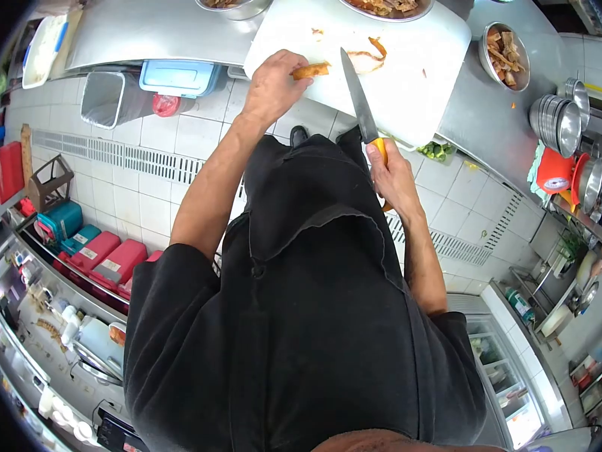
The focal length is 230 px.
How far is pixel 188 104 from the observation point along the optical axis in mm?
1084

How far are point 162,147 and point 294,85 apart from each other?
1.341 meters

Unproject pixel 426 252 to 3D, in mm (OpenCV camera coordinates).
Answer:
(211, 45, 347)

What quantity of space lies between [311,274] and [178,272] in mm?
161

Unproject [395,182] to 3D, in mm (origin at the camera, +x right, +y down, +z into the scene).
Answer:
(149, -69, 340)

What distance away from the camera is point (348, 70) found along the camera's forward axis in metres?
0.335

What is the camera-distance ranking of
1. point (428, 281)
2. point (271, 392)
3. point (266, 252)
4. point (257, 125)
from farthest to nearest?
point (428, 281), point (257, 125), point (266, 252), point (271, 392)

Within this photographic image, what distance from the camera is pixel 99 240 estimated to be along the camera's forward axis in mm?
1639

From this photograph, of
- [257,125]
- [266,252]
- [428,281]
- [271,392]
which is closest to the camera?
[271,392]

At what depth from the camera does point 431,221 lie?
4.955 ft

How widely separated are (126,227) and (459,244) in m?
2.835

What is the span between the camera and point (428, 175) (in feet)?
4.254

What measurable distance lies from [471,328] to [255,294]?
9.287 ft

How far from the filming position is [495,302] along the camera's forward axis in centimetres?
172.5

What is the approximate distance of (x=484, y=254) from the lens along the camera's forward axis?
1686 millimetres

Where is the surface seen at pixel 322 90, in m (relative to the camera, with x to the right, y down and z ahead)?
(0.035, -0.243, 0.365)

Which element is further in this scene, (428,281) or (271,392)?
(428,281)

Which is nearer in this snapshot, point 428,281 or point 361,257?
point 361,257

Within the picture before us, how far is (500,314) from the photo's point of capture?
1.612 m

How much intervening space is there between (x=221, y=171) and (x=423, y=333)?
33.8 centimetres

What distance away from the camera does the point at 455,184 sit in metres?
1.325

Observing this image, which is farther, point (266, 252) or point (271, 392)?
point (266, 252)

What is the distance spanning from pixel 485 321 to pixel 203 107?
9.948ft
